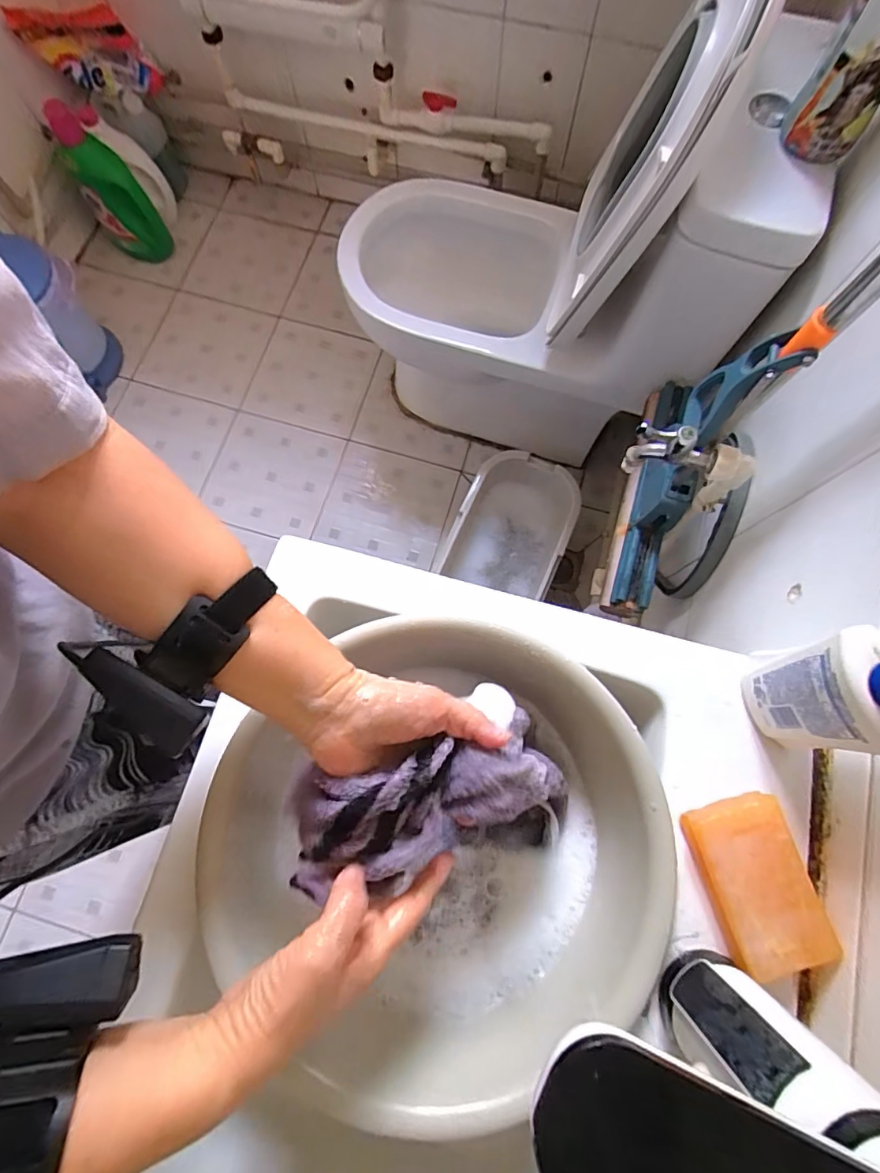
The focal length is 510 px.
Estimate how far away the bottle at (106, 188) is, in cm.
126.9
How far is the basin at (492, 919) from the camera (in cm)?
40.0
